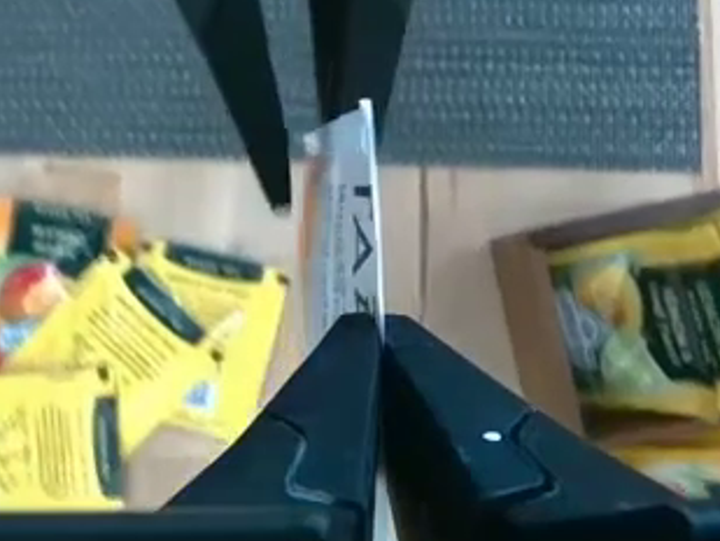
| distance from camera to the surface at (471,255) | 33.4 cm |
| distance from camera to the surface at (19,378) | 30.7 cm |
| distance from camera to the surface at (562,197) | 33.7 cm |
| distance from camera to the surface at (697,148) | 34.0 cm |
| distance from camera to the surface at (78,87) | 32.6 cm |
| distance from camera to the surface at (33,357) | 31.2 cm |
